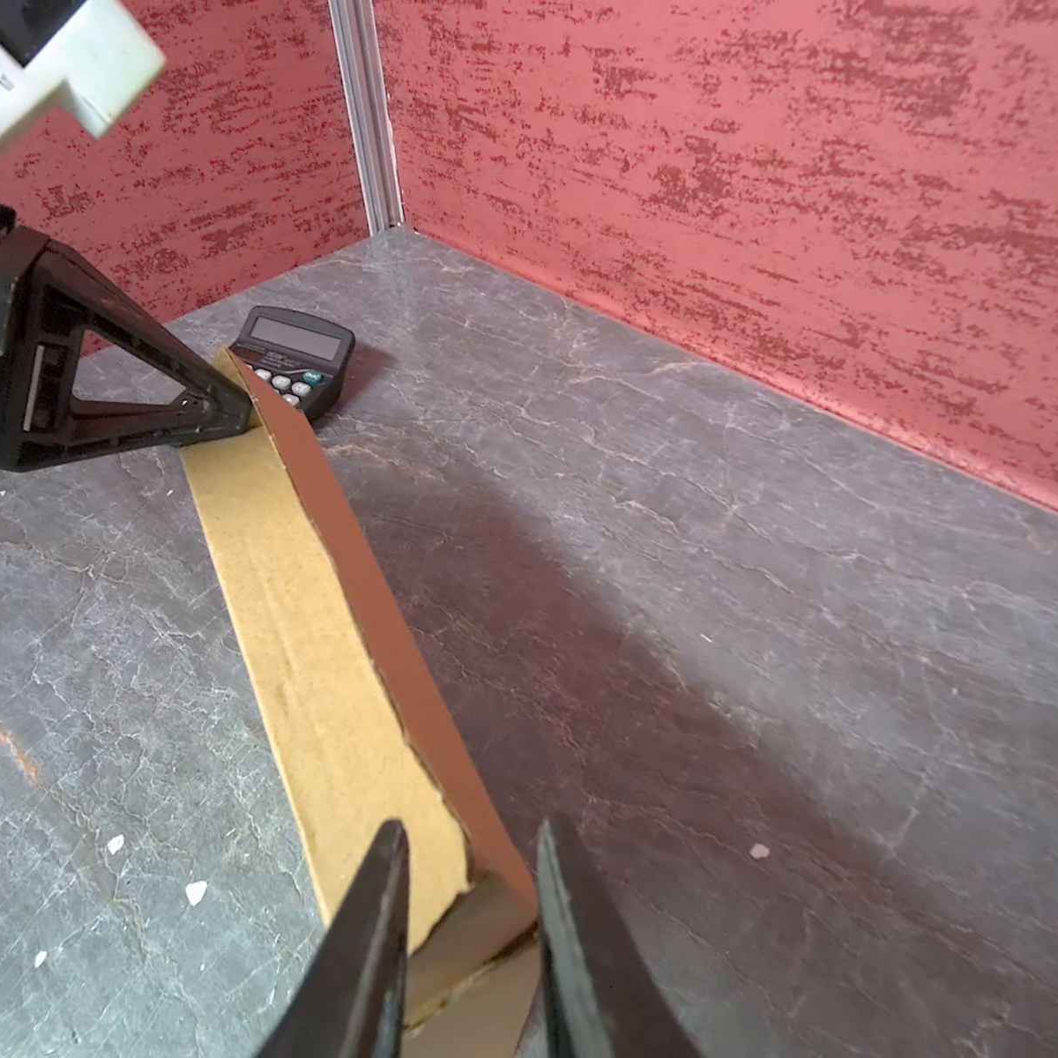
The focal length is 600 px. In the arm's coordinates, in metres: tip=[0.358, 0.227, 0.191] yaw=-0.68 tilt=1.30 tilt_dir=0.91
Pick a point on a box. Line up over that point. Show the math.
Box: at (372, 758)
Where the gripper would land: (507, 1053)
Error right in the picture ≈ -0.022 m
Error up in the picture ≈ 0.031 m
Picture right, in the arm's axes = (cos(yaw), sin(yaw)) = (cos(-0.68), sin(-0.68)) = (0.778, -0.629)
Picture up, in the arm's axes = (-sin(yaw), cos(yaw)) = (0.629, 0.778)
Move = error right · picture right + error up · picture up = -0.022 · (0.778, -0.629) + 0.031 · (0.629, 0.778) = (0.002, 0.038) m
New position = tip + move = (0.358, 0.227) + (0.002, 0.038) = (0.360, 0.265) m
Length of the move = √(0.002² + 0.038²) = 0.038 m
Lined up before moving (within 0.02 m)? 0.038 ≥ 0.02, so no
